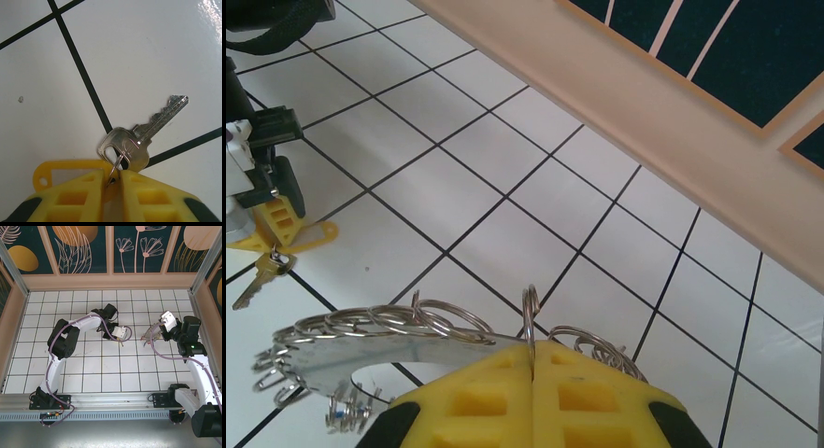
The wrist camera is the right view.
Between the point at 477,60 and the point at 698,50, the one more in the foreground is the point at 698,50.
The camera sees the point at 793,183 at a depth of 46.4 centimeters.
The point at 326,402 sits 25.2 centimeters from the camera.
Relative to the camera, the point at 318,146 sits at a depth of 36.7 centimeters.
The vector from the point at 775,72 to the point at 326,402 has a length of 53.5 centimeters.
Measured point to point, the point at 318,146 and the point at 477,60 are 27.3 centimeters apart.
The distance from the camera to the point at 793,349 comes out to 41.2 centimeters.
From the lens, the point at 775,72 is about 41.0 centimeters away.
